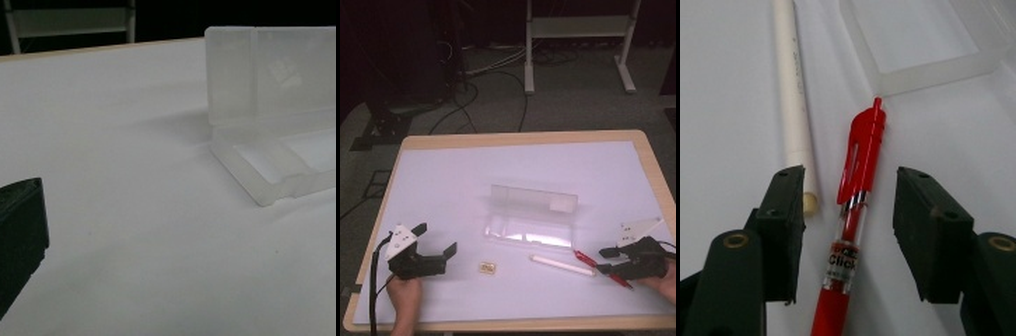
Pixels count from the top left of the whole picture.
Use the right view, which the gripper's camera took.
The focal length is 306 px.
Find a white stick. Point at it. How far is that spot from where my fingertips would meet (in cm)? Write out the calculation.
Where the fingertips would meet: at (843, 186), depth ≈ 11.2 cm
White stick: at (793, 105), depth ≈ 15.4 cm
Ahead = object depth - fingertip depth = 15.4 - 11.2 = 4.2 cm
Right of the fingertips ≈ -2.2 cm
Down from the fingertips ≈ -3.8 cm
Total distance = sqrt(ahead^2 + right^2 + down^2) = sqrt(4.2^2 + (-2.2)^2 + (-3.8)^2) = 6.1 cm
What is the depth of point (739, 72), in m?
0.176
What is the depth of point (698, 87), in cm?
17.3
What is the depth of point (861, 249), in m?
0.133
